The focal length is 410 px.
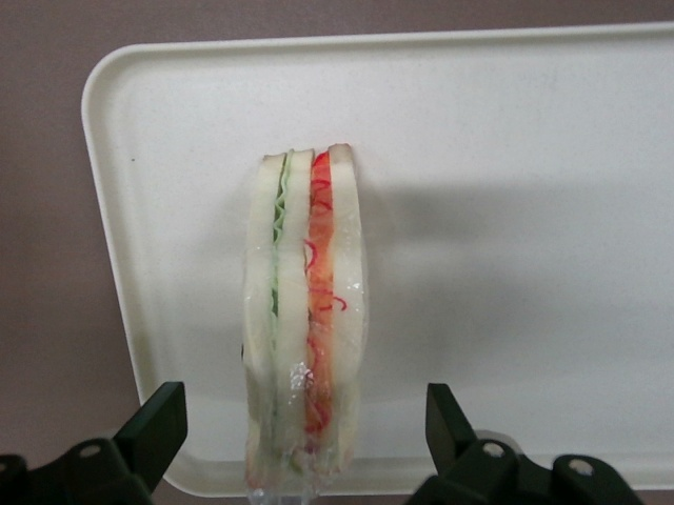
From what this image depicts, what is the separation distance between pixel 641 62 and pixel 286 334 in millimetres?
212

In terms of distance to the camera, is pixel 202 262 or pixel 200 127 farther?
pixel 202 262

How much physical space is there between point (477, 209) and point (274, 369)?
0.458 ft

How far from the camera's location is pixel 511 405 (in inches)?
10.04

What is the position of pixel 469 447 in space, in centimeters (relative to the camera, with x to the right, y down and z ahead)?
(3.5, 5.1, 10.9)

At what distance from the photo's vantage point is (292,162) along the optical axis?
20.7cm

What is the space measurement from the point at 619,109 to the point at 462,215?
3.62 inches

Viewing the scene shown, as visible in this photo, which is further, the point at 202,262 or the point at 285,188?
the point at 202,262

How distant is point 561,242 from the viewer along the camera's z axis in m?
0.225

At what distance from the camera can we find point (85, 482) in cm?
9.2

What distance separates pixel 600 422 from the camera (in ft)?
0.846

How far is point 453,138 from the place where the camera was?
0.210m

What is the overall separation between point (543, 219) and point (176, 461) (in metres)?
0.272

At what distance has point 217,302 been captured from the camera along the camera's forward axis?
0.238 meters

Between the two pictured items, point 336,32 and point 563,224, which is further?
point 563,224

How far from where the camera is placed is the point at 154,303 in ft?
0.781

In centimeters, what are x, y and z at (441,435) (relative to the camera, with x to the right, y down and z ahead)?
(3.1, 5.4, 12.5)
